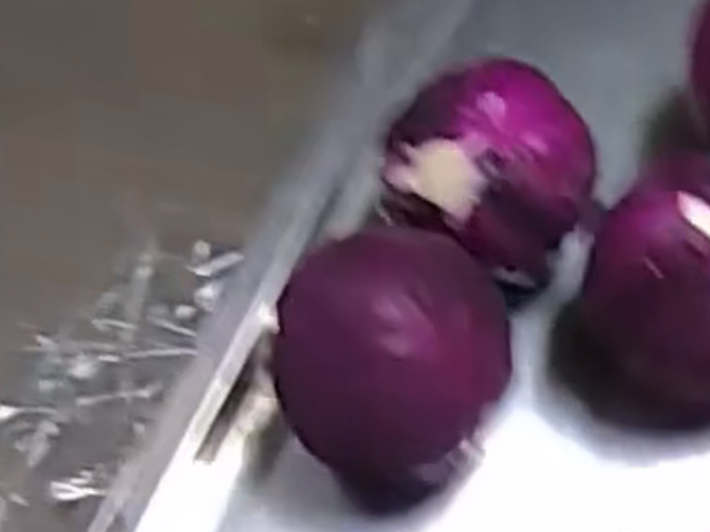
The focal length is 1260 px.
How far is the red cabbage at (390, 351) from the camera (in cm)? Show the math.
Edges: (390, 225), (390, 511)
Physical size ≈ 12.1 cm
Size in the image = 511 − 225 = 286 px
Distance from the camera = focal length × physical size / size in the image = 1260 × 12.1 / 286 = 53.3 cm
